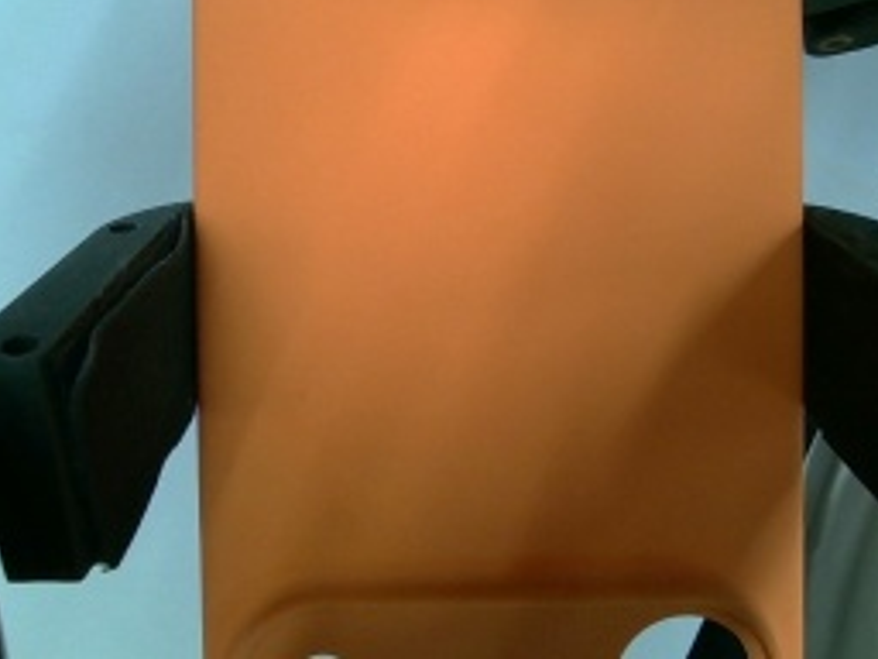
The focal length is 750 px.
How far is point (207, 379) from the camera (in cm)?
8.5
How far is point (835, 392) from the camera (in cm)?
8.2
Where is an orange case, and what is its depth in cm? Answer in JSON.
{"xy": [499, 53], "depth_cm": 8.4}
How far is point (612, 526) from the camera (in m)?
0.086
